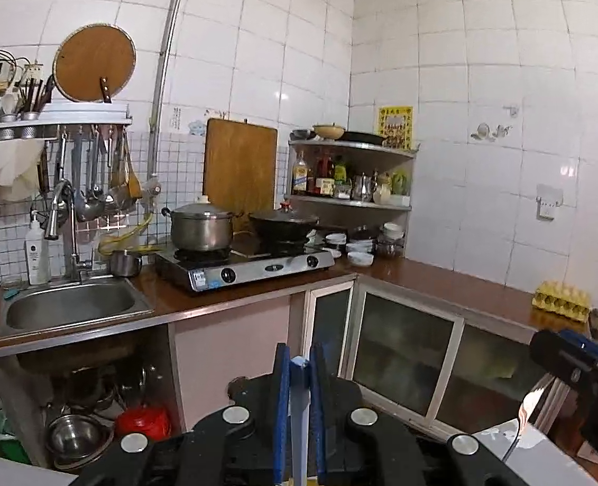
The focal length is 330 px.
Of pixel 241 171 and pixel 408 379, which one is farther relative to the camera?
pixel 241 171

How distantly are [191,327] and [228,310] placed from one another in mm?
153

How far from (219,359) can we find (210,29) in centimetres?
154.1

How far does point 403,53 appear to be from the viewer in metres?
1.81

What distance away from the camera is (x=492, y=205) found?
5.063 ft

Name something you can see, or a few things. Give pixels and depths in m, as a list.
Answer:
- gas stove (246, 264): 1.170 m
- sink (71, 303): 0.867 m
- egg tray (560, 298): 1.064 m

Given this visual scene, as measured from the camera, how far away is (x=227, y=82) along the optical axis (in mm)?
1503

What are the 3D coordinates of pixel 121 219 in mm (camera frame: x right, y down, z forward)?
(-747, -114, 1235)

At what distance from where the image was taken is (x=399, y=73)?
6.095 feet

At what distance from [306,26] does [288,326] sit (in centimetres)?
180.2

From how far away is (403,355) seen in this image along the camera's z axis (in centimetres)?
139.8

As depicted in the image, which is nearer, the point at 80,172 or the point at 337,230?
the point at 80,172

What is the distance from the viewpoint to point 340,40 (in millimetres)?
2003

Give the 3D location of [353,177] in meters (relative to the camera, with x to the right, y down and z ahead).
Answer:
(0.320, -0.387, 1.895)

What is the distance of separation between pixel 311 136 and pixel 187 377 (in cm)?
140.7

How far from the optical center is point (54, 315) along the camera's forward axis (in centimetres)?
76.2

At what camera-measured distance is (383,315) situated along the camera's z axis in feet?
4.76

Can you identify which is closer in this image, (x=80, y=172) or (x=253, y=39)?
(x=80, y=172)
